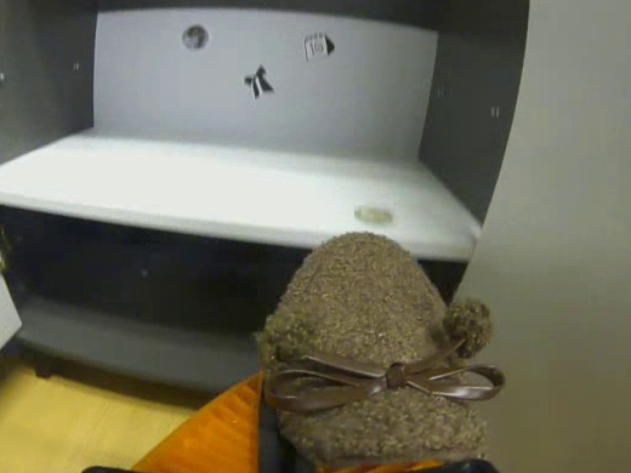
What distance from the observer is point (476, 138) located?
357mm

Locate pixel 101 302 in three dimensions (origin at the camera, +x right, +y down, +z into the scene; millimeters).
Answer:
(-260, 98, 416)

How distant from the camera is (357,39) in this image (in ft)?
1.485

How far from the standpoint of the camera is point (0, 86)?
27.0 cm

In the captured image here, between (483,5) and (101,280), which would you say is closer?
(483,5)

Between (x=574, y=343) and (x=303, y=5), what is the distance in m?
0.513

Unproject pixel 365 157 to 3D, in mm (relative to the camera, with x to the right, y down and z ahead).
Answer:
(70, -122, 514)

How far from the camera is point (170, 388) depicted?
45.5 cm

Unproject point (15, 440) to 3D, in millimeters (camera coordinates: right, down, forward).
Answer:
(-353, 302, 296)

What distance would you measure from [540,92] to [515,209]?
0.096 m

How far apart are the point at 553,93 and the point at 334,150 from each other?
13.76 inches

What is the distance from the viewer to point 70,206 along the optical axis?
27.2 centimetres

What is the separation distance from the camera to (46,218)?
1.304ft

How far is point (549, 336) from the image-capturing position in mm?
203

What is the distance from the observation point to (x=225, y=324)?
0.432 metres

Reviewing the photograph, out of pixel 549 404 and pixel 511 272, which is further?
pixel 511 272

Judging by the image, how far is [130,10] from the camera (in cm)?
41.1

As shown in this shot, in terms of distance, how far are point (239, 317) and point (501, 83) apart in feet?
1.321

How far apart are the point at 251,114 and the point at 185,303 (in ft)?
0.993

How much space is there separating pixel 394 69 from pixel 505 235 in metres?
0.334

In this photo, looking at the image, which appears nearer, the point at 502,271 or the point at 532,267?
the point at 532,267

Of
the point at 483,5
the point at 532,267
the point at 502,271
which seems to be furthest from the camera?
the point at 483,5

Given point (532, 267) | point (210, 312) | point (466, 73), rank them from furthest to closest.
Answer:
1. point (210, 312)
2. point (466, 73)
3. point (532, 267)
